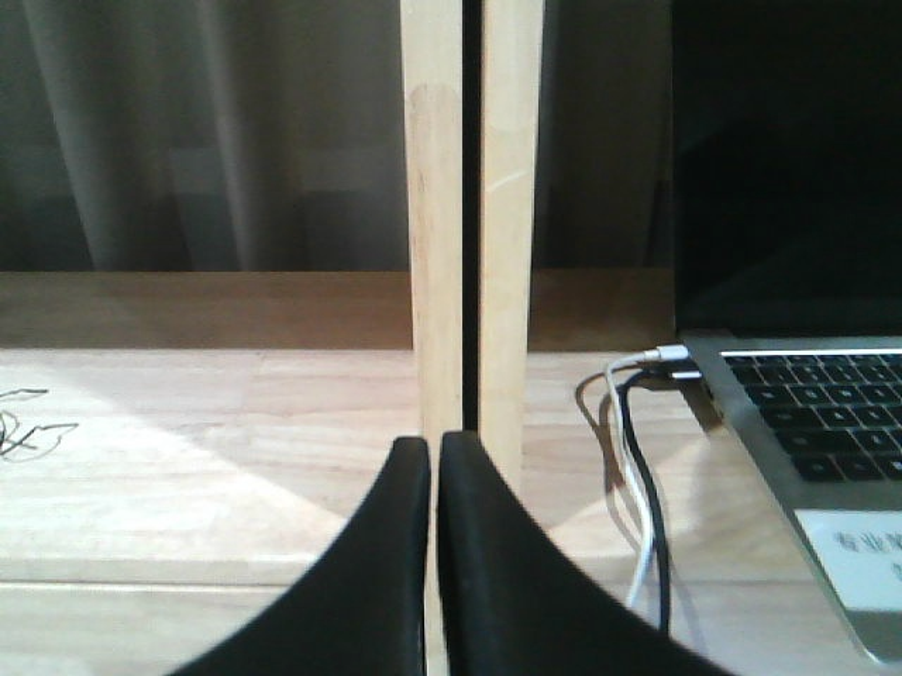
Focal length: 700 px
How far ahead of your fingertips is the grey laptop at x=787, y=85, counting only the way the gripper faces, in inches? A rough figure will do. 14 inches
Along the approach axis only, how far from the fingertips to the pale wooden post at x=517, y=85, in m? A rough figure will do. 0.13 metres
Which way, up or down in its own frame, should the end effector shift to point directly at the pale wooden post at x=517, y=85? Up
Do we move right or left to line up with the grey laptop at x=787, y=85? Right
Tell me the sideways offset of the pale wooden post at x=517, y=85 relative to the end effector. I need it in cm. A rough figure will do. Right by 3 centimetres
